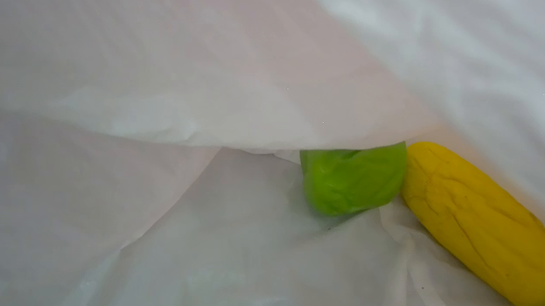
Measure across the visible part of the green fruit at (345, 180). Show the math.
Actual span ≈ 6.7 cm
Opposite edges: (303, 184), (404, 176)
Apparent span = √((404 − 303)² + (184 − 176)²) = 101 px
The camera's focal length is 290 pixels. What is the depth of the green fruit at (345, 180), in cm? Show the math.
Distance = focal length × actual span ÷ apparent span = 290 × 6.7 ÷ 101 = 19.2 cm
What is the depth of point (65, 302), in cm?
17.5
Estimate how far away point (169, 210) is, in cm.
22.0
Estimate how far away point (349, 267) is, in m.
0.193
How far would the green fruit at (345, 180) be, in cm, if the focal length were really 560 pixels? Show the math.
Distance = focal length × actual span ÷ apparent span = 560 × 6.7 ÷ 101 = 37.1 cm
